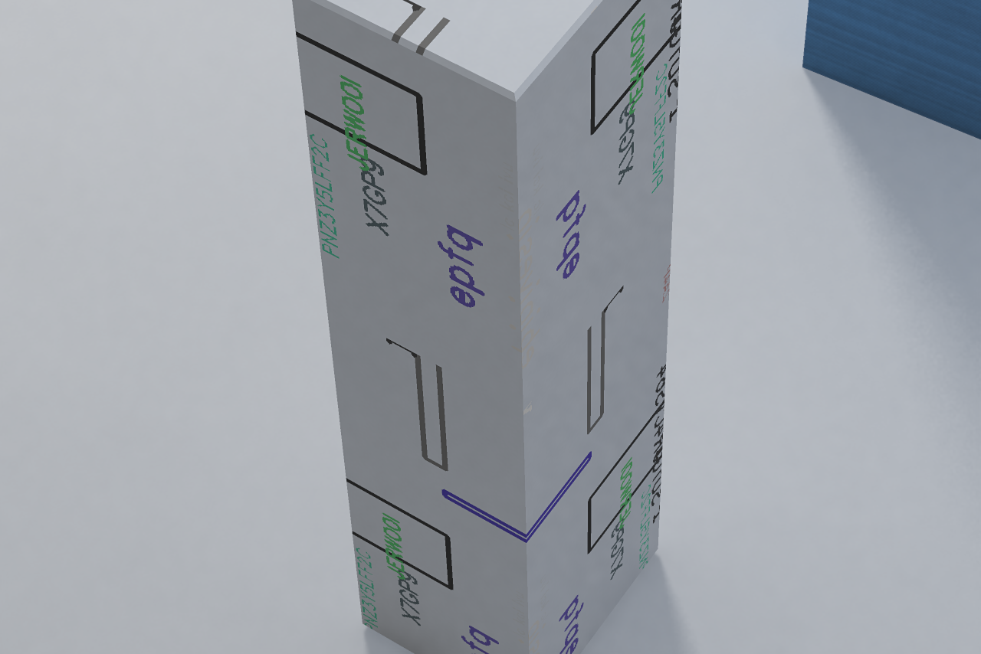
Of the spot at (x=542, y=500) and the spot at (x=112, y=325), the shallower in depth is the spot at (x=542, y=500).
Of the spot at (x=5, y=8) and the spot at (x=601, y=494), the shallower in depth is the spot at (x=601, y=494).
distance from the spot at (x=5, y=8) to the spot at (x=601, y=494) is roughly 228mm
In this image, the depth of the spot at (x=631, y=558) is roughly 610mm.
